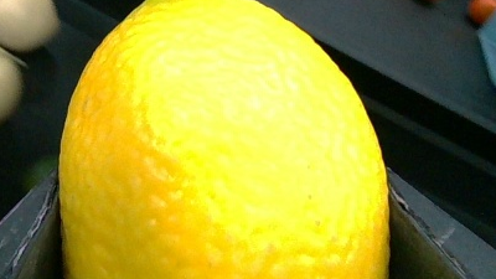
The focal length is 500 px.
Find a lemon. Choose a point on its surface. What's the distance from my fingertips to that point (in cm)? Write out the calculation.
Where the fingertips would meet: pixel (215, 187), depth: about 10.0 cm
Lemon: pixel (226, 182), depth: about 7.0 cm
Ahead = object depth - fingertip depth = 7.0 - 10.0 = -3.0 cm
Right of the fingertips: about -0.1 cm
Down from the fingertips: about -0.8 cm
Distance = sqrt(ahead^2 + right^2 + down^2) = sqrt((-3.0)^2 + (-0.1)^2 + (-0.8)^2) = 3.1 cm
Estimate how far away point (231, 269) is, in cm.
6.7
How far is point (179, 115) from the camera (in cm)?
7.3
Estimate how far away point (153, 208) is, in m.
0.07
